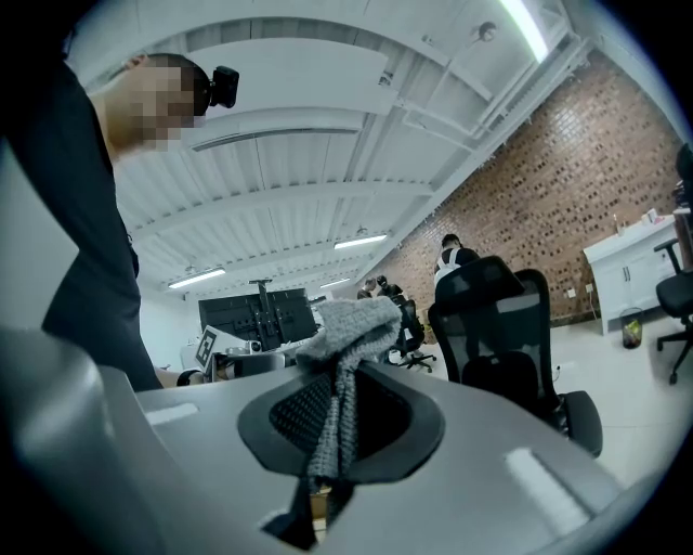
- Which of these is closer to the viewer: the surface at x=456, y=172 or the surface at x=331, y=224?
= surface at x=456, y=172
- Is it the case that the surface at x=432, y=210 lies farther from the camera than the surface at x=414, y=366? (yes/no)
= yes
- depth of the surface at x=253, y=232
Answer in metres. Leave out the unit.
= 2.49
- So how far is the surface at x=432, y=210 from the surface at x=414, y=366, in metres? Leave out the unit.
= 2.84
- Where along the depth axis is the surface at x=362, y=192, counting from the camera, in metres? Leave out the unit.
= 2.26
